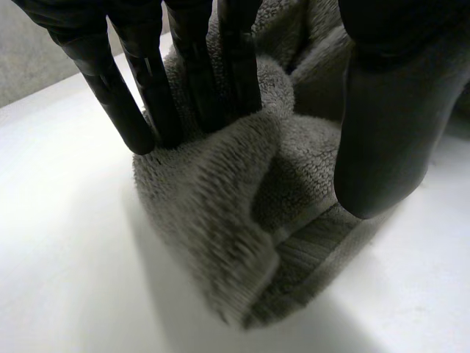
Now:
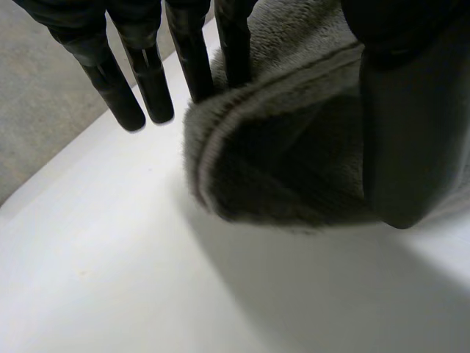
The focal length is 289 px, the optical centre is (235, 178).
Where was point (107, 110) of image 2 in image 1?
[51, 85]
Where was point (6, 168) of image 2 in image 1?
out of view
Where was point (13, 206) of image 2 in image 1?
out of view
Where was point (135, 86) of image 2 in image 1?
hidden
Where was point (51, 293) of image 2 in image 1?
out of view
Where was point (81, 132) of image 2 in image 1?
[15, 101]
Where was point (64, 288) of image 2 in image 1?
out of view
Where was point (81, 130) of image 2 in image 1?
[16, 99]
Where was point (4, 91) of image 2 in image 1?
out of view
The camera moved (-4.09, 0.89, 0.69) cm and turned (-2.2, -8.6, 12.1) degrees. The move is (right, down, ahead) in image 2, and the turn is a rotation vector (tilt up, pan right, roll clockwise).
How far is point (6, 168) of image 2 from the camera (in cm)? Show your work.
In image 1: out of view, so can't triangulate
Depth ≈ 57.2 cm
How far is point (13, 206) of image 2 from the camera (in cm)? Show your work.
In image 1: out of view, so can't triangulate
Depth ≈ 52.5 cm
